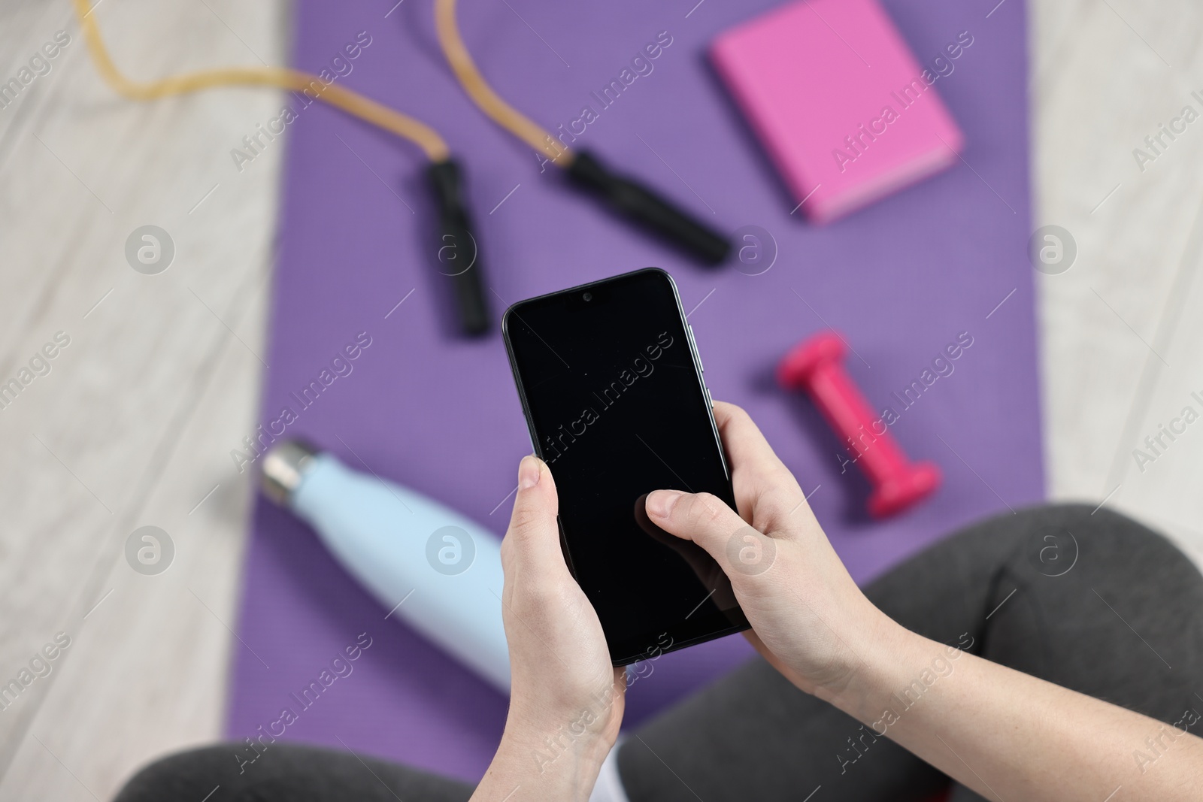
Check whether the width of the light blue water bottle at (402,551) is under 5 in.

yes

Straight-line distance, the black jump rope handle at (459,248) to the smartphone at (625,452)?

about 10.5 in

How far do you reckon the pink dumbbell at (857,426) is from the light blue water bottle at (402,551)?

about 11.3 in

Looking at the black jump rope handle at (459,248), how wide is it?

about 1.1 in

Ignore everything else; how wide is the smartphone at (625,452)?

about 2.9 in

